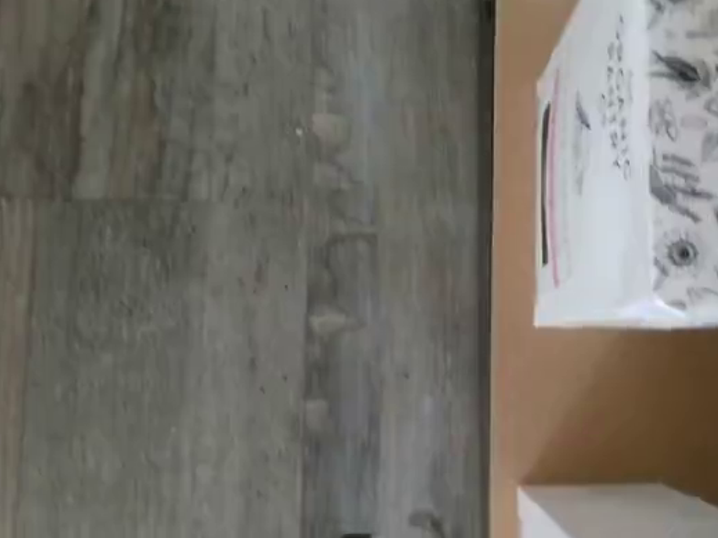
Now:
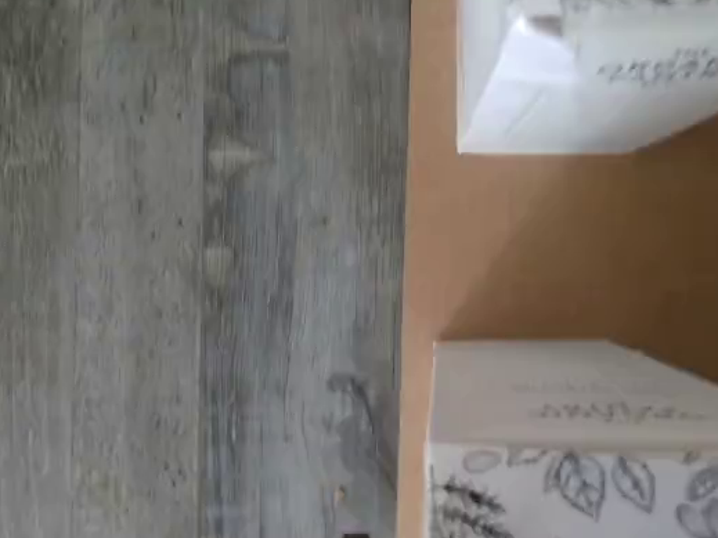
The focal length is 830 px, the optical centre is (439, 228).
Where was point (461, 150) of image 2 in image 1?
[537, 324]
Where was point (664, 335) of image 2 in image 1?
[707, 479]
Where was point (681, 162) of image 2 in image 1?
[713, 335]
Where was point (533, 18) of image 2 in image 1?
[670, 302]
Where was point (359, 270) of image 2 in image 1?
[435, 418]
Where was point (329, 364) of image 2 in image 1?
[411, 502]
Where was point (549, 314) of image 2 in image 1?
[613, 462]
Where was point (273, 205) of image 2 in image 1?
[363, 362]
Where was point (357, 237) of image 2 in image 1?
[434, 389]
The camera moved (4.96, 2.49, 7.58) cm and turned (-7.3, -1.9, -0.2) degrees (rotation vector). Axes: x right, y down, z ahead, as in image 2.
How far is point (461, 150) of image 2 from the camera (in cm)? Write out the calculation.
In image 1: (537, 324)
Lens distortion: small
Corrected for the turn = (537, 324) rotated by (7.3, 1.9, 0.2) degrees = (564, 218)
Disparity in x = 564 - 461 = 103 px
Pixels from centre = 564 - 439 = 125 px
Depth = (focal length · move right - pixels from centre · move ahead) / disparity = (830 · 4.96 - 125 · 7.58) / 103 = (4116.8 - 947.5) / 103 = 3169.3 / 103 = 30.8 cm
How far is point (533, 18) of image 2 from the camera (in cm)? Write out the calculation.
In image 1: (670, 302)
Lens distortion: small
Corrected for the turn = (670, 302) rotated by (7.3, 1.9, 0.2) degrees = (699, 197)
Disparity in y = 197 - 18 = 179 px
Pixels from centre = 197 - 228 = -31 px
Depth = (focal length · move down - pixels from centre · move ahead) / disparity = (830 · 2.49 - (-31) · 7.58) / 179 = (2066.7 - (-234.98)) / 179 = 2301.68 / 179 = 12.9 cm
